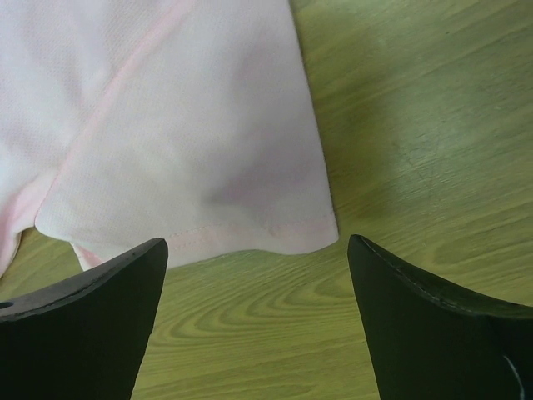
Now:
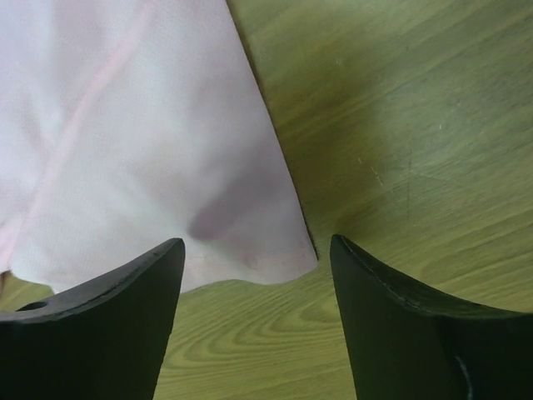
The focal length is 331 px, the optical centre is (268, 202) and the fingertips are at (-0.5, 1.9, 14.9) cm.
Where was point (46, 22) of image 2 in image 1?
out of view
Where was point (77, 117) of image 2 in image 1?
[120, 77]
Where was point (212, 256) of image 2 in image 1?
[237, 224]
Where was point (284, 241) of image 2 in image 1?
[309, 212]
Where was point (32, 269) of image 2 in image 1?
[58, 226]
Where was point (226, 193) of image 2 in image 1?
[259, 161]
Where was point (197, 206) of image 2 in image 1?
[228, 172]
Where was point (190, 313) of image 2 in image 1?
[206, 282]
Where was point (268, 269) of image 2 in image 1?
[291, 239]
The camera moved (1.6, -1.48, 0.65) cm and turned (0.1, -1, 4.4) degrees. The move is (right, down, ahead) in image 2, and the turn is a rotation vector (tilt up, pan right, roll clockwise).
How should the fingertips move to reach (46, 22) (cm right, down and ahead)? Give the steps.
In image 1: out of view, so can't triangulate
Depth ≈ 13.1 cm
Right of the camera ≈ -8.9 cm
Down from the camera ≈ -7.3 cm
From the fingertips = (right, down, depth) - fingertips = (-8.9, -7.3, 13.1) - (-0.5, 1.9, 14.9) = (-8.4, -9.2, -1.8) cm
Is that point where the fingertips would close? no
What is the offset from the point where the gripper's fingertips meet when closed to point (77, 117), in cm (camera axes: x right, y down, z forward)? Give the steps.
In image 1: (120, 77)
Lens distortion: small
With the camera's turn undone = (120, 77) rotated by (-0.1, 1, -4.4) degrees = (118, 90)
Shift in x = 118 - 77 = 41 px
Pixels from centre = 118 - 268 = -150 px
Depth = (focal length · move right - pixels from centre · move ahead) / shift = (331 · 1.6 - (-150) · 0.65) / 41 = (529.6 - (-97.5)) / 41 = 627.1 / 41 = 15.3 cm
Right of the camera ≈ -9.0 cm
Down from the camera ≈ -4.0 cm
From the fingertips = (right, down, depth) - fingertips = (-9.0, -4.0, 15.3) - (-0.5, 1.9, 14.9) = (-8.5, -5.9, 0.4) cm
Is that point where the fingertips would close? no
